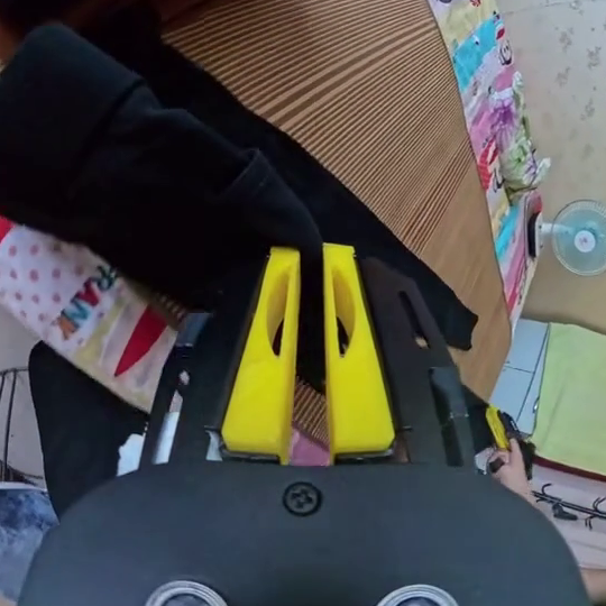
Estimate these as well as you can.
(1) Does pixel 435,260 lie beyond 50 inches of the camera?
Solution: No.
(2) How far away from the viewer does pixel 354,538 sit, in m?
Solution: About 0.047 meters.
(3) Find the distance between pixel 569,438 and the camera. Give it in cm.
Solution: About 152.3 centimeters.
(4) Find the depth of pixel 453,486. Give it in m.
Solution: About 0.052 meters.
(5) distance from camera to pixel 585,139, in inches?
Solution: About 37.0 inches.
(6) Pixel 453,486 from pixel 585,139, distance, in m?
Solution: About 1.688 meters.
